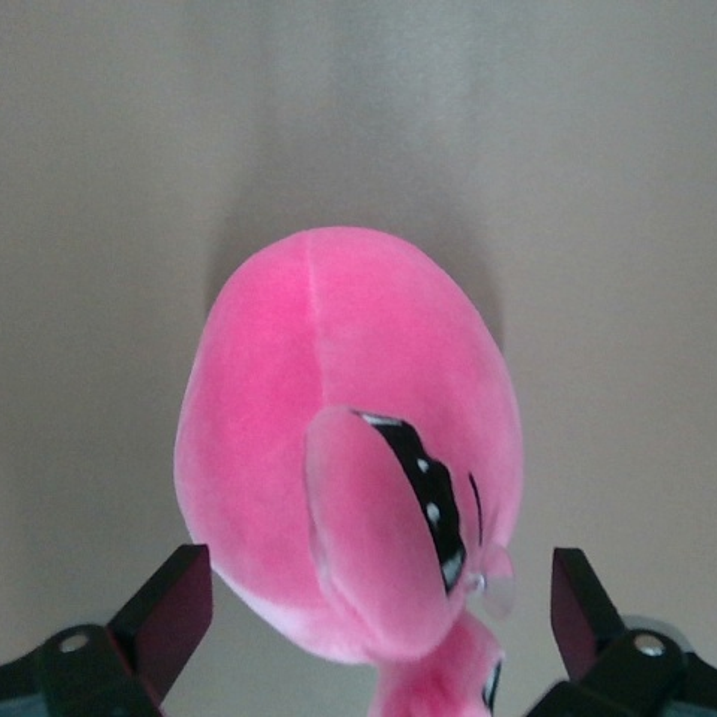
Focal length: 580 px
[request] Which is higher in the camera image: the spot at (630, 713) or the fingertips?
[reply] the fingertips
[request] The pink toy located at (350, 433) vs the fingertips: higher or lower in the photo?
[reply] higher
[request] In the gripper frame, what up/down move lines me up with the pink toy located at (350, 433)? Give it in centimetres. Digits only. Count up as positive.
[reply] 4.0
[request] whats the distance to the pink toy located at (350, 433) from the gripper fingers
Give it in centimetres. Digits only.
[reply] 4.4
